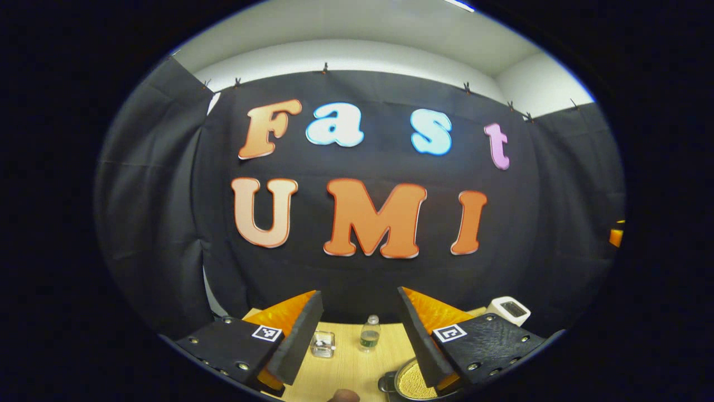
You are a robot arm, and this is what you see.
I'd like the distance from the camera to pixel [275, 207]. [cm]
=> 62.5 centimeters
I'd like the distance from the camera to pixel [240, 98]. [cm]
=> 57.6 centimeters
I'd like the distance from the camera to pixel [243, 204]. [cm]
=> 61.8 centimeters
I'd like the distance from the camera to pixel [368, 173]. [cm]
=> 62.1 centimeters
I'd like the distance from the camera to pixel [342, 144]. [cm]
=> 60.2 centimeters
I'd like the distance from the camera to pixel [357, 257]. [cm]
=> 64.9 centimeters
